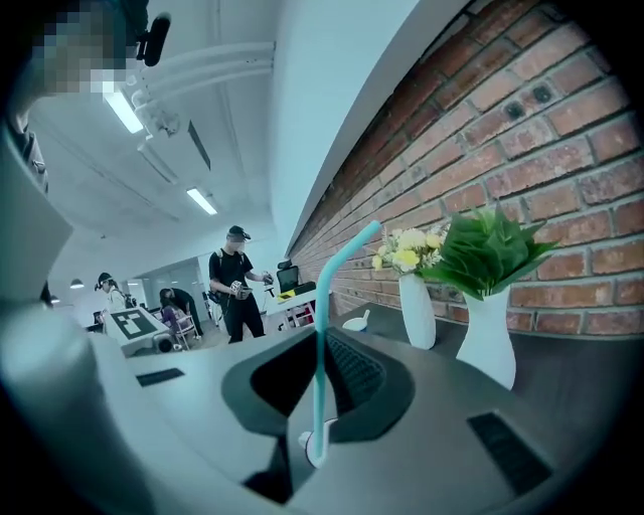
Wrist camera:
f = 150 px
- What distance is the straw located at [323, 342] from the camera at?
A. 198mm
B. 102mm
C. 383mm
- B.
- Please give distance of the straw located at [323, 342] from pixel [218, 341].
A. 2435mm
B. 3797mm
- B.
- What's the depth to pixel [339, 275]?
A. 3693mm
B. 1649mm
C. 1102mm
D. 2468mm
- C.
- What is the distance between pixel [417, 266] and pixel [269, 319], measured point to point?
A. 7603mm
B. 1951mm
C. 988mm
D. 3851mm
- D.
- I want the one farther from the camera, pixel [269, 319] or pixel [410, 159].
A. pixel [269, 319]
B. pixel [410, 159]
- A.
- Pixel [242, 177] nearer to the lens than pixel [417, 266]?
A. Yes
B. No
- B.
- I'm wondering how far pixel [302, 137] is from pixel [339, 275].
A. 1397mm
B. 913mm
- B.
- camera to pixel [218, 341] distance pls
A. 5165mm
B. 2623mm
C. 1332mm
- B.
